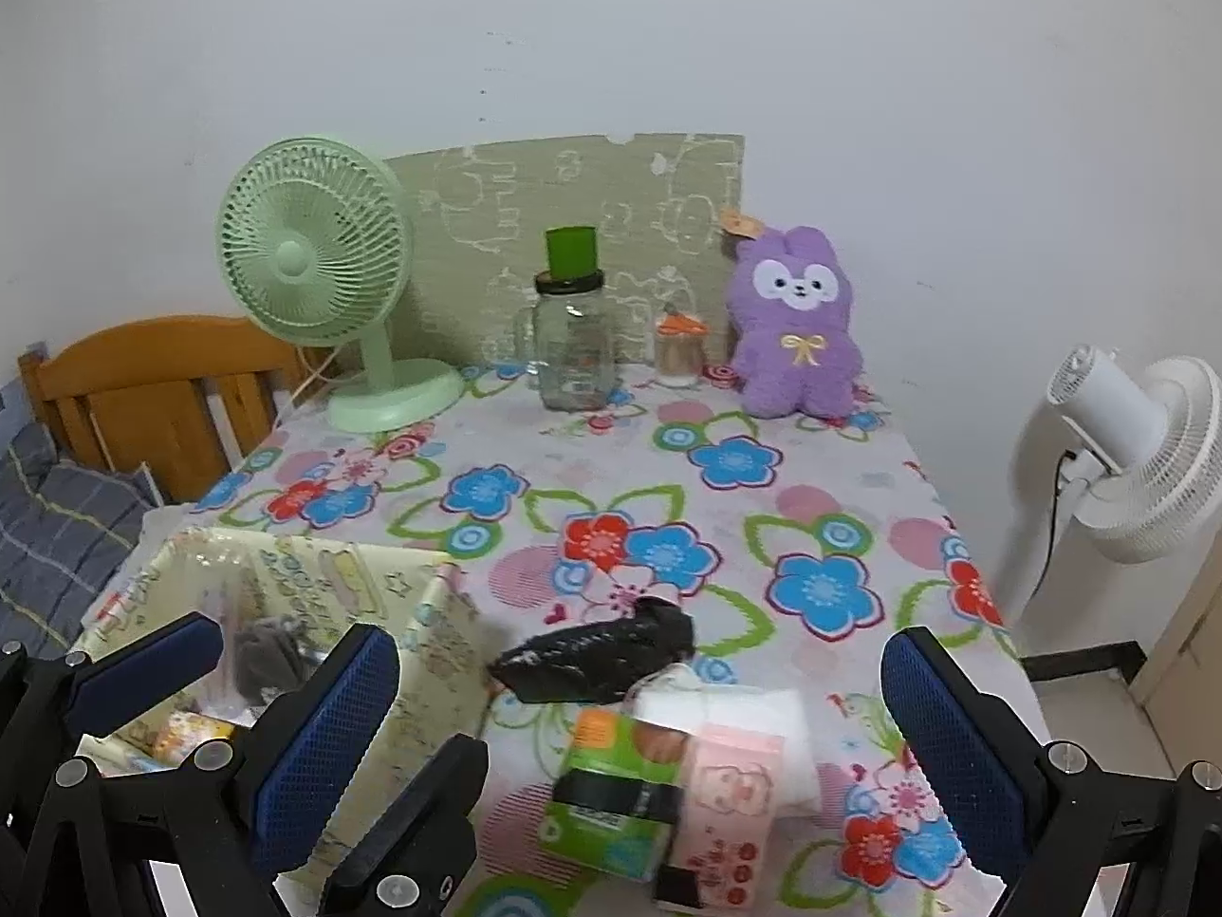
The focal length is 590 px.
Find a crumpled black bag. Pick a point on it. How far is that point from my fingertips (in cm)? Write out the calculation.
Where the fingertips would meet: at (643, 625), depth ≈ 12.9 cm
Crumpled black bag: at (597, 653), depth ≈ 29.3 cm
Forward = object depth - fingertip depth = 29.3 - 12.9 = 16.4 cm
Right of the fingertips ≈ -2.3 cm
Down from the fingertips ≈ 6.2 cm
Distance = √(forward² + right² + down²) = √(16.4² + (-2.3)² + 6.2²) = 17.7 cm
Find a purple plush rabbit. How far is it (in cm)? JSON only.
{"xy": [794, 327], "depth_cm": 57.1}
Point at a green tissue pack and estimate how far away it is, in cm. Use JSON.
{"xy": [615, 802], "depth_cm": 22.4}
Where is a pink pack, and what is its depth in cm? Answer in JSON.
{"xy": [728, 810], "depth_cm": 22.9}
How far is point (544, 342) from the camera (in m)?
0.578
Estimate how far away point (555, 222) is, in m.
0.657
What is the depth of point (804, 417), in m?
0.595
